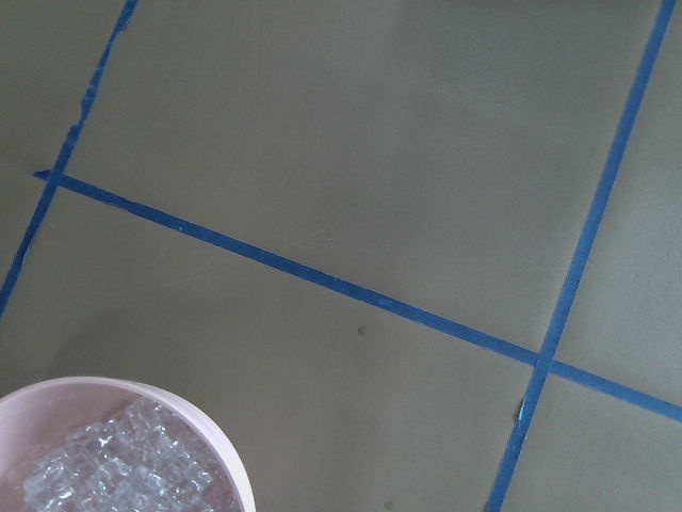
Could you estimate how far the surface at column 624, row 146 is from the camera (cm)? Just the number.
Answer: 36.6
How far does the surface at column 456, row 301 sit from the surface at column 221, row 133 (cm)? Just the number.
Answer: 22.3
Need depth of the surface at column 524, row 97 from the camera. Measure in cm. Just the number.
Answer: 37.4
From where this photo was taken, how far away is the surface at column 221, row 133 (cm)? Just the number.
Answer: 38.9
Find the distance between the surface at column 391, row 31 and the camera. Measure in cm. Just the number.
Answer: 38.7
